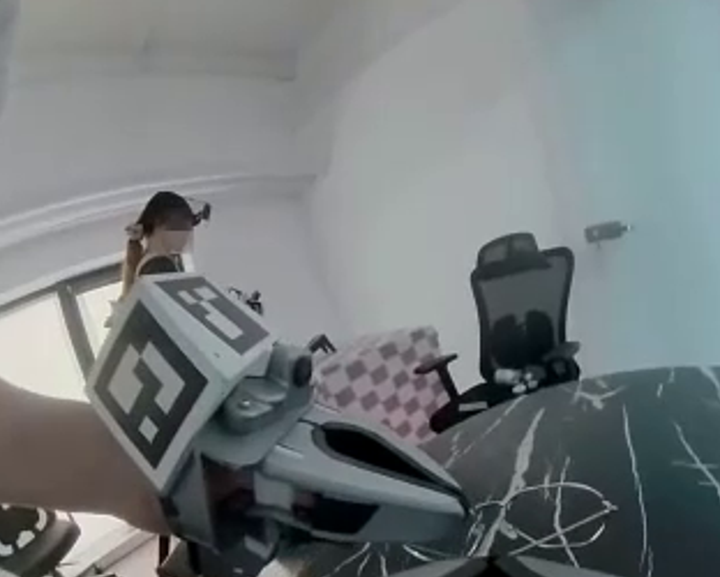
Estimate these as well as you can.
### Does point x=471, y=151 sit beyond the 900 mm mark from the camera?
yep

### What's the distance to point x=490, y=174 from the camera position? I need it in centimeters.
approximately 177.3 cm

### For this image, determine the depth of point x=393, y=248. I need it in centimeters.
approximately 240.8 cm

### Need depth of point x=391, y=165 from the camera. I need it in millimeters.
approximately 2311 mm

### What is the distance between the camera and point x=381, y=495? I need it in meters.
approximately 0.141 m

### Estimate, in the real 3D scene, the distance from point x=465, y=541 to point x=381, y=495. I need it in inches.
approximately 9.1 in

